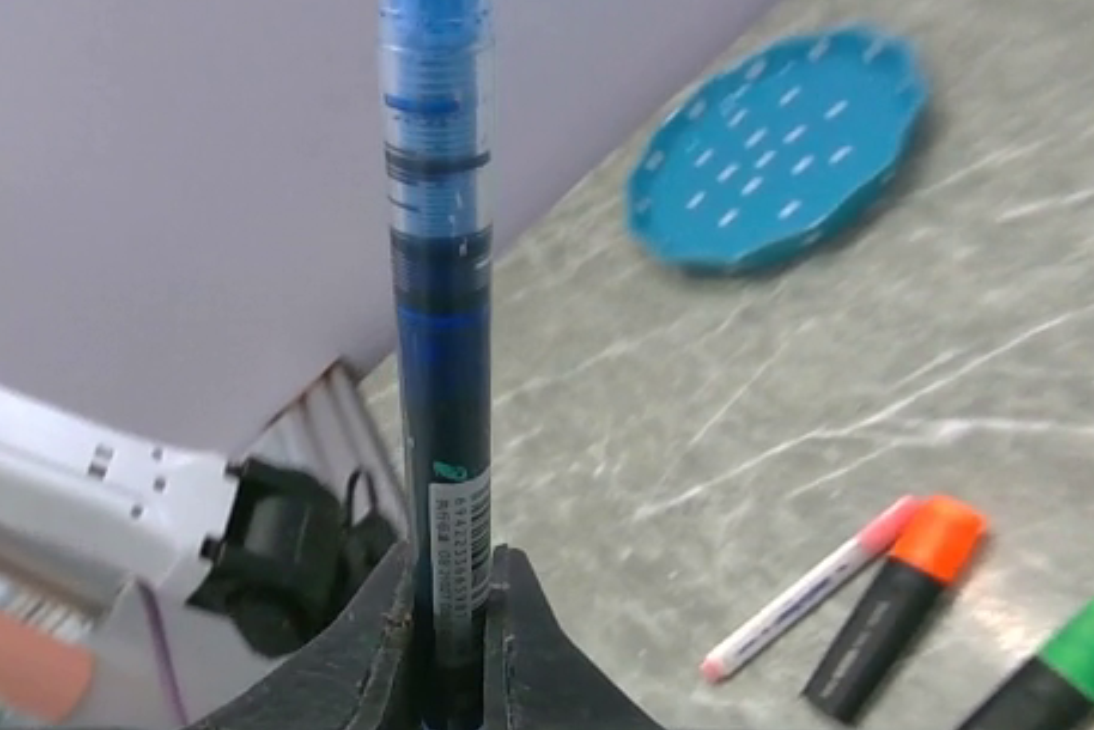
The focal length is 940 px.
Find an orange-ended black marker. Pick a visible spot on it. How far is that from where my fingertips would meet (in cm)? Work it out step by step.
Where the fingertips would meet: at (457, 569), depth ≈ 14.9 cm
Orange-ended black marker: at (930, 558), depth ≈ 39.2 cm
Ahead = object depth − fingertip depth = 39.2 − 14.9 = 24.3 cm
Right of the fingertips ≈ 18.9 cm
Down from the fingertips ≈ 2.6 cm
Distance = √(ahead² + right² + down²) = √(24.3² + 18.9² + 2.6²) = 30.9 cm
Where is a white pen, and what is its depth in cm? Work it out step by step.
Position in the image: (817, 587)
Opposite edges: (704, 677), (917, 504)
Apparent size = √((917 − 704)² + (677 − 504)²) = 274 px
Actual size ≈ 12.4 cm
Distance from the camera = focal length × actual size ÷ apparent size = 940 × 12.4 ÷ 274 = 42.5 cm
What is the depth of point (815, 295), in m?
0.53
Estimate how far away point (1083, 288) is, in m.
0.43
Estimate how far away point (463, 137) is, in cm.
8.4
